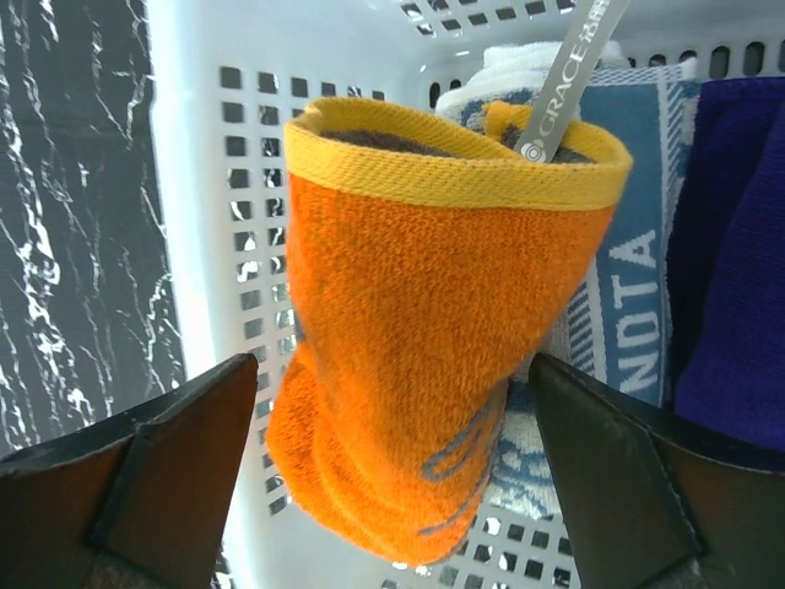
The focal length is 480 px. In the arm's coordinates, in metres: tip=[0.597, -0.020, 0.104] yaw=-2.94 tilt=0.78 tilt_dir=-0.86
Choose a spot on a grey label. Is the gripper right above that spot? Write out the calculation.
Grey label: at (579, 39)
Where the gripper would land: (391, 362)
Error right in the image ≈ 0.049 m
Error up in the image ≈ 0.087 m
Image right, in the arm's axes = (cos(yaw), sin(yaw)) = (cos(-2.94), sin(-2.94)) = (-0.980, -0.200)
Image up, in the arm's axes = (-sin(yaw), cos(yaw)) = (0.200, -0.980)
Move = error right × image right + error up × image up = 0.049 × (-0.980, -0.200) + 0.087 × (0.200, -0.980) = (-0.031, -0.095) m
New position = tip + move = (0.597, -0.020) + (-0.031, -0.095) = (0.566, -0.115) m
Length of the move = √((-0.031)² + (-0.095)²) = 0.100 m
Lined up (within 0.02 m)? 0.100 ≥ 0.02, so no
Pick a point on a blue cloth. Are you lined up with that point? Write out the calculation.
Blue cloth: at (731, 383)
Where the gripper would land: (391, 362)
Error right in the image ≈ 0.092 m
Error up in the image ≈ 0.001 m
Image right, in the arm's axes = (cos(yaw), sin(yaw)) = (cos(-2.94), sin(-2.94)) = (-0.980, -0.200)
Image up, in the arm's axes = (-sin(yaw), cos(yaw)) = (0.200, -0.980)
Move = error right × image right + error up × image up = 0.092 × (-0.980, -0.200) + 0.001 × (0.200, -0.980) = (-0.090, -0.019) m
New position = tip + move = (0.597, -0.020) + (-0.090, -0.019) = (0.507, -0.039) m
Length of the move = √((-0.090)² + (-0.019)²) = 0.092 m
Lined up (within 0.02 m)? 0.092 ≥ 0.02, so no
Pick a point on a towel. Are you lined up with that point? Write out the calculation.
Towel: at (439, 250)
Where the gripper would land: (391, 362)
Error right in the image ≈ 0.027 m
Error up in the image ≈ 0.039 m
Image right, in the arm's axes = (cos(yaw), sin(yaw)) = (cos(-2.94), sin(-2.94)) = (-0.980, -0.200)
Image up, in the arm's axes = (-sin(yaw), cos(yaw)) = (0.200, -0.980)
Move = error right × image right + error up × image up = 0.027 × (-0.980, -0.200) + 0.039 × (0.200, -0.980) = (-0.019, -0.044) m
New position = tip + move = (0.597, -0.020) + (-0.019, -0.044) = (0.578, -0.064) m
Length of the move = √((-0.019)² + (-0.044)²) = 0.048 m
Lined up (within 0.02 m)? 0.048 ≥ 0.02, so no
